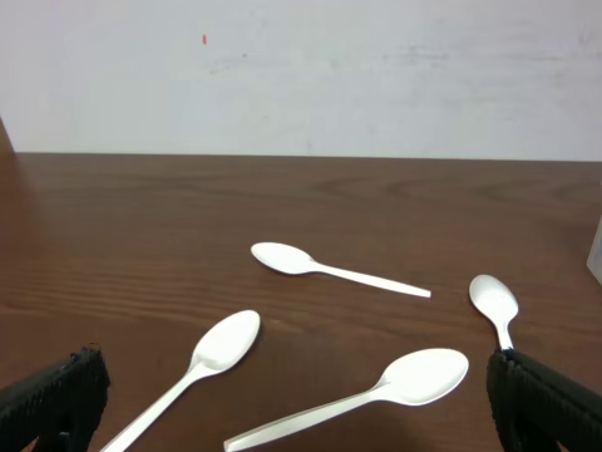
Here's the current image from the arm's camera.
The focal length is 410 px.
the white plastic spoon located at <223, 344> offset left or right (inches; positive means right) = -2.0
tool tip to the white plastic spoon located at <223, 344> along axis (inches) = 6.4
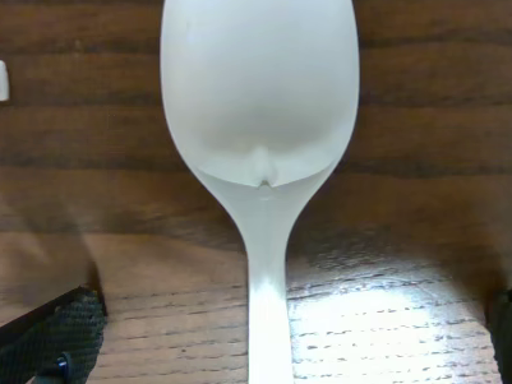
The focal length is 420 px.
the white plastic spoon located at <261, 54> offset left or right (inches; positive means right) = -0.2
